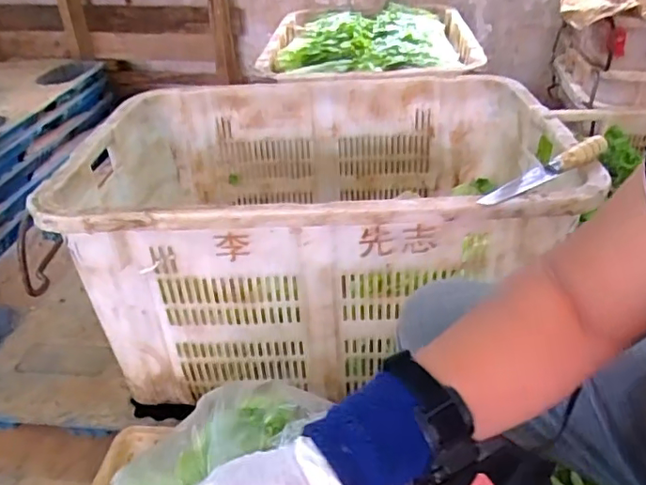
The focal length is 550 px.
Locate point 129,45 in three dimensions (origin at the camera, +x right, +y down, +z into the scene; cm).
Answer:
(-61.1, -62.0, 172.9)

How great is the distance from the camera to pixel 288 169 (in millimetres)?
1059

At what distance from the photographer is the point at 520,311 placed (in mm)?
389

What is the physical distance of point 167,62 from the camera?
1796mm

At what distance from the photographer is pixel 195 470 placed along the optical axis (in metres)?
0.45

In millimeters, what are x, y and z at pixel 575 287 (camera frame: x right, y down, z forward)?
(168, 30, 366)

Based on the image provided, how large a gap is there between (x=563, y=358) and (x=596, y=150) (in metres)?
0.37

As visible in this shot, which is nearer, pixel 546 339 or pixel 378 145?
pixel 546 339

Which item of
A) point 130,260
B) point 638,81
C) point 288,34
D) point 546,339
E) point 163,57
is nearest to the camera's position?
point 546,339

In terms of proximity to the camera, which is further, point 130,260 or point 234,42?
point 234,42

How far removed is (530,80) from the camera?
5.830 ft

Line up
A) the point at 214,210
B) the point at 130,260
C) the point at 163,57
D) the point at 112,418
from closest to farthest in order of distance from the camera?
the point at 214,210
the point at 130,260
the point at 112,418
the point at 163,57

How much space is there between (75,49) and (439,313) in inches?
66.36

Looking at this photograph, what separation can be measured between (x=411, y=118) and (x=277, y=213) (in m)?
0.51

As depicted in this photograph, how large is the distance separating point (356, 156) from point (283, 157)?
0.462 feet

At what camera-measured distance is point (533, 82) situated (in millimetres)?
1775

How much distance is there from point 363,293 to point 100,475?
1.226 ft

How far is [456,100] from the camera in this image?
0.99 m

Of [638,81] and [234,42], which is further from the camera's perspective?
[234,42]

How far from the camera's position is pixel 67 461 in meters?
0.93

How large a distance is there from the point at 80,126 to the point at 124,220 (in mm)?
1084

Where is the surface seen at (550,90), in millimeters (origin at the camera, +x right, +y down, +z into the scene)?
(688, -458, 1657)

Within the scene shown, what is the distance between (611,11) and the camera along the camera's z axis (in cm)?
114.4
